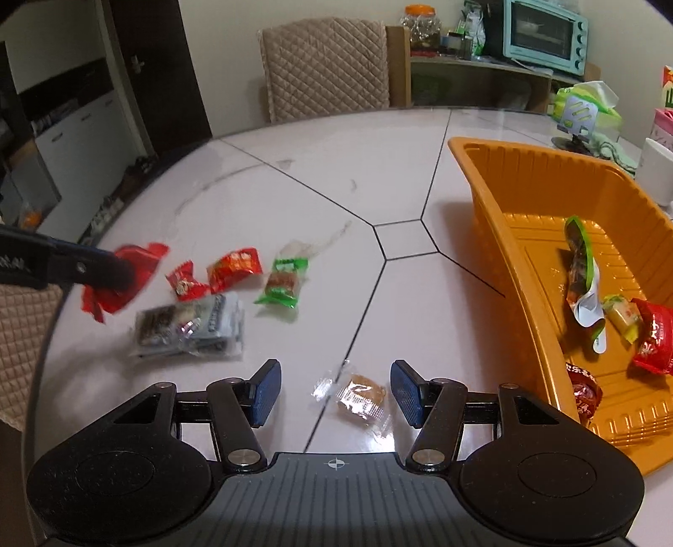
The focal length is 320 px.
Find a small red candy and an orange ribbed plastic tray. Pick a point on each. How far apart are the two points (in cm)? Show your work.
Small red candy: pixel (234, 266), depth ≈ 22.6 cm
Orange ribbed plastic tray: pixel (526, 190), depth ≈ 24.7 cm
Gap in the image plane ≈ 26.7 cm
Depth gap = 24.7 - 22.6 = 2.1 cm
Total distance = sqrt(gap in the image plane^2 + depth gap^2) = sqrt(26.7^2 + 2.1^2) = 26.8 cm
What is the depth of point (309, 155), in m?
0.39
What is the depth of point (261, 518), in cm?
4.1
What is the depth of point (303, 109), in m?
0.97
